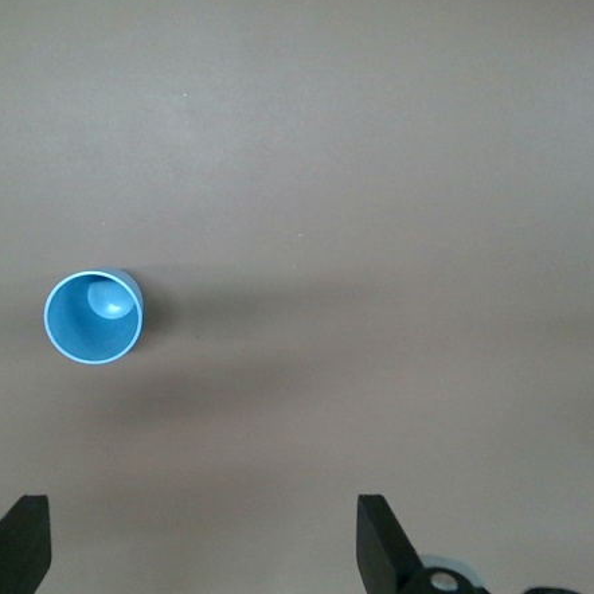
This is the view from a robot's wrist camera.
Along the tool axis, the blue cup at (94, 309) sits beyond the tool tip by 35.5 centimeters.
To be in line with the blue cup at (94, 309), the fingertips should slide 13.2 centimeters left.
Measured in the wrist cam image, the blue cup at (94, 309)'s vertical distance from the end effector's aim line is 3.1 centimeters up.
